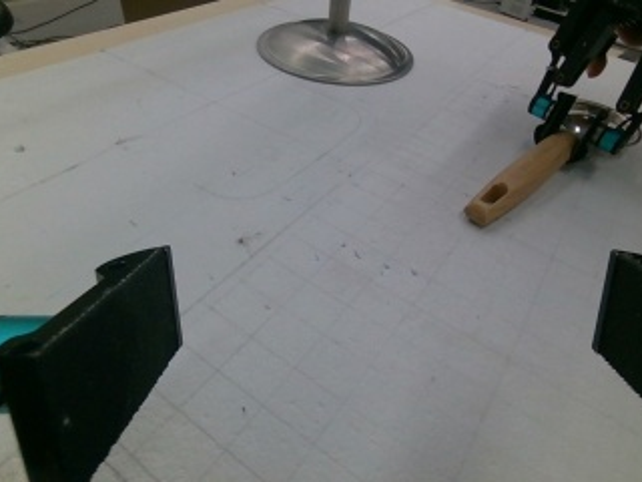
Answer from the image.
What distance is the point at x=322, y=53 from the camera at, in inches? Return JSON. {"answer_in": 16}
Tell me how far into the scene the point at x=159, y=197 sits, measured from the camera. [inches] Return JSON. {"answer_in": 10}
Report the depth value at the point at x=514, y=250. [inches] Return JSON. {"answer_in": 9}
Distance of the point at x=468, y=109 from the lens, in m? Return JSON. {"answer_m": 0.36}
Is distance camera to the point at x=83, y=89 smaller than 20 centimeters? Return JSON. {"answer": false}
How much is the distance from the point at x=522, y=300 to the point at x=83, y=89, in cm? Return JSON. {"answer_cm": 33}
